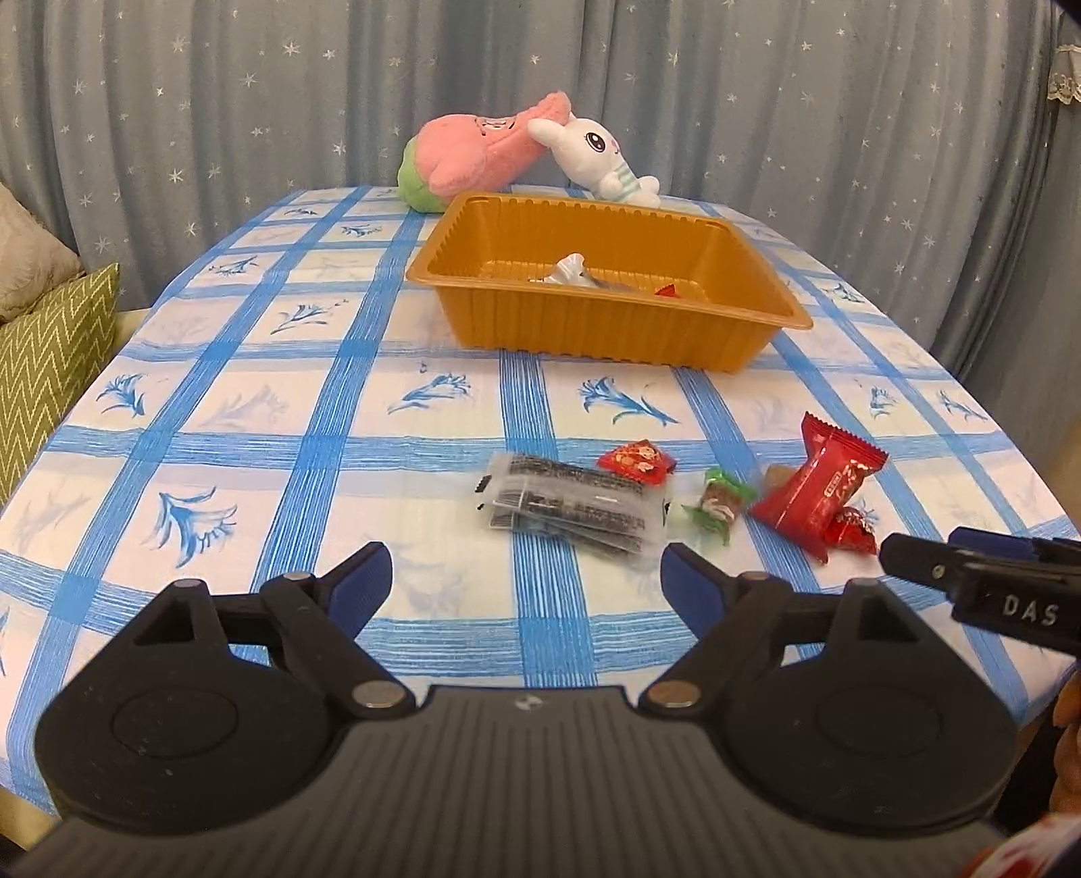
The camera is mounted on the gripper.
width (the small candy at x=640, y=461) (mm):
30
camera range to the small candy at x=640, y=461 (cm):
24.1
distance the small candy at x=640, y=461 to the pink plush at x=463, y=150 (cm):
47.6
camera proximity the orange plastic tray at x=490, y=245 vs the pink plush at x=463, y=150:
orange plastic tray
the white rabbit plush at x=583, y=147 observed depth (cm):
53.6
